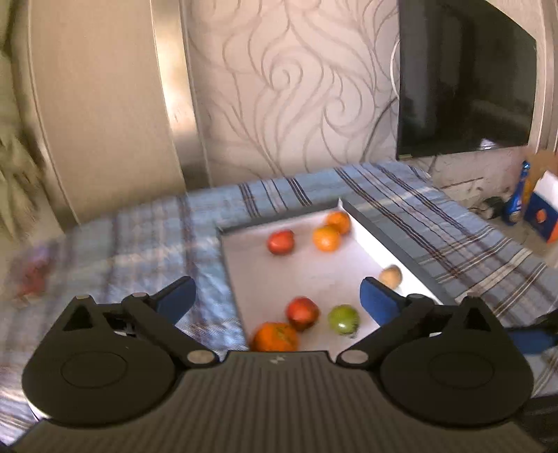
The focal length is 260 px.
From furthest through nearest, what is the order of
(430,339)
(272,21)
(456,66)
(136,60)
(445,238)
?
1. (456,66)
2. (272,21)
3. (136,60)
4. (445,238)
5. (430,339)

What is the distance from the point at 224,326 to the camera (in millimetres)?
241

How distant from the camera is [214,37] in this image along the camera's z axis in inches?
16.58

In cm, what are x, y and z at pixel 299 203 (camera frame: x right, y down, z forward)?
(3.5, -2.6, 42.5)

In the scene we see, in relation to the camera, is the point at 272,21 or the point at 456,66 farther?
the point at 456,66

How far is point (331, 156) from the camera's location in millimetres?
638

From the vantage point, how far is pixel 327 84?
1.764 feet

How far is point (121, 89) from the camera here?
1.256ft

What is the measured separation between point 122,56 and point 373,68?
1.849 ft

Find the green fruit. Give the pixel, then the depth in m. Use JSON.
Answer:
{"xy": [344, 319], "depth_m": 0.207}

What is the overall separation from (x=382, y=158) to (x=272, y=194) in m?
0.403

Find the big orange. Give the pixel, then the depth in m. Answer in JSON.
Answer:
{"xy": [275, 337], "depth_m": 0.188}

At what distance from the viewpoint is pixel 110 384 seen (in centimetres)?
4.1

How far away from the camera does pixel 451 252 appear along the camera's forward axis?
0.291 m

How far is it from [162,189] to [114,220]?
5.54 inches

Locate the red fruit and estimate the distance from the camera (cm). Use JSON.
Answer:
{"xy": [302, 312], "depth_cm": 21.4}

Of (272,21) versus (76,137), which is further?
(272,21)

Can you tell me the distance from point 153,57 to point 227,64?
6.11 inches

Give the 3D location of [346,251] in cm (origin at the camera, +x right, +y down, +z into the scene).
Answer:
(8.5, 4.0, 31.4)

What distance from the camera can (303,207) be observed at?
34.7 cm
